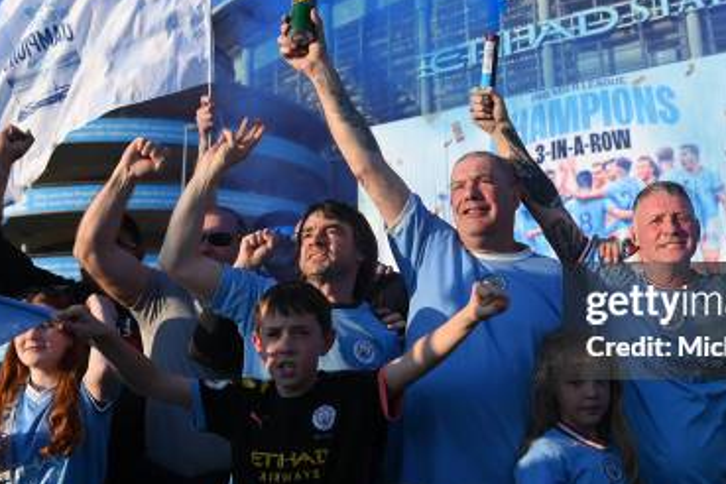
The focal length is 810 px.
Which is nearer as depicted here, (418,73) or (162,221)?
(418,73)

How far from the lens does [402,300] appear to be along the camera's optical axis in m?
3.61

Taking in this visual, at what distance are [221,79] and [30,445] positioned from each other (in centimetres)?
2426

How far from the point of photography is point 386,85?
2594 centimetres

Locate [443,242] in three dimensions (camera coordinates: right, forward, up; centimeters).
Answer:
(27, 264, 0)

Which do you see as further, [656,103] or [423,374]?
[656,103]

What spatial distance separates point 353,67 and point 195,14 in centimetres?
2075

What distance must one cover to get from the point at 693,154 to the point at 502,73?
12.1 meters

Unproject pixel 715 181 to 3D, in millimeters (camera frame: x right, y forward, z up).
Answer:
(6322, 13928, 1062)

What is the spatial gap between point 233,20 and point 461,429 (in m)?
29.1

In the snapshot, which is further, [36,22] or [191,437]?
[36,22]

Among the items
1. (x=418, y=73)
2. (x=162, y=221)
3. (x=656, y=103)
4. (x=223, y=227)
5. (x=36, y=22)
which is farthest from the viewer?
(x=162, y=221)

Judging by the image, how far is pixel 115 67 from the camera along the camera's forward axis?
13.5 feet

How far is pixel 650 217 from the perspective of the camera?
8.47ft

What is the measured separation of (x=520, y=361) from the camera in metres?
2.48

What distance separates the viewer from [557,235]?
2952 mm

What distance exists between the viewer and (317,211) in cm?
296

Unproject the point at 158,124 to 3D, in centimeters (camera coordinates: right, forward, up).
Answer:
(-703, 2882, 409)

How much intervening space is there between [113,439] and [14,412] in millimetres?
330

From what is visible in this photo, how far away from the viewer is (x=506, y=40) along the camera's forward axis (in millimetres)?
24063

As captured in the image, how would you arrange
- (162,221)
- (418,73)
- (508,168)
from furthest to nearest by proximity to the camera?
(162,221) > (418,73) > (508,168)

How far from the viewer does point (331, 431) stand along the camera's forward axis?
2390 millimetres

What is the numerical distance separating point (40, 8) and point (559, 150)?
1070 centimetres
